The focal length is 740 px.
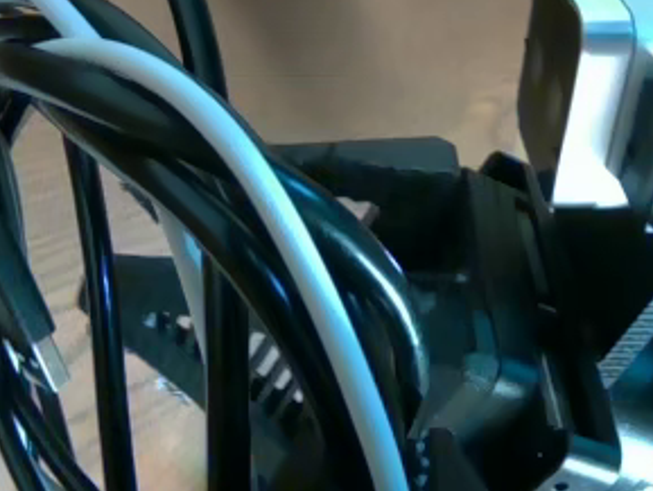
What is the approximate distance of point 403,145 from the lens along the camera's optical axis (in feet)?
0.618

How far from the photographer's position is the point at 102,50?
0.094m

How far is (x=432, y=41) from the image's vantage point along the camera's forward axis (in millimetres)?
651

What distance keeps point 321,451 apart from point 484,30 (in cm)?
72.6

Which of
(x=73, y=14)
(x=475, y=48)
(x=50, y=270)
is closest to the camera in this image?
(x=73, y=14)

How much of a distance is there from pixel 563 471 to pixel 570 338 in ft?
0.103

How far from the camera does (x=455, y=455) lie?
0.275ft

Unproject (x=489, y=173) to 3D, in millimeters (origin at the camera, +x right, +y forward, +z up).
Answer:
(45, 198, 20)

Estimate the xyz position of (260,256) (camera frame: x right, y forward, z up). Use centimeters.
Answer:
(-0.8, 8.9, -0.1)

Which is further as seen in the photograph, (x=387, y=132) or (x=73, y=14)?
(x=387, y=132)

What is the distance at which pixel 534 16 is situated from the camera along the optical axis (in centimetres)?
15.4

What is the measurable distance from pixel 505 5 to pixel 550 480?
72.9 centimetres

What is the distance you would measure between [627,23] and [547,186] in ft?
0.119

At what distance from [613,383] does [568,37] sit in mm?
85

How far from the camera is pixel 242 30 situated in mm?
435

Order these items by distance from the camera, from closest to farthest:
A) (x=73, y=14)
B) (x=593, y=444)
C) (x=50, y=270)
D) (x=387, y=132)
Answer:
1. (x=73, y=14)
2. (x=593, y=444)
3. (x=50, y=270)
4. (x=387, y=132)

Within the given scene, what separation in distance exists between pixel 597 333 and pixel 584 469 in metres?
0.032

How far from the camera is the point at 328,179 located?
0.182 m

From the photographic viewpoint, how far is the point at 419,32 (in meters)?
0.624

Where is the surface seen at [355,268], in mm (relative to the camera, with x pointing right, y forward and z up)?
(4, 95, -3)

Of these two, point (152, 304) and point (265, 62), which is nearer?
point (152, 304)

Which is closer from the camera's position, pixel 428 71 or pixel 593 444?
pixel 593 444

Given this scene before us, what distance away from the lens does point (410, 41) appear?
0.617 meters
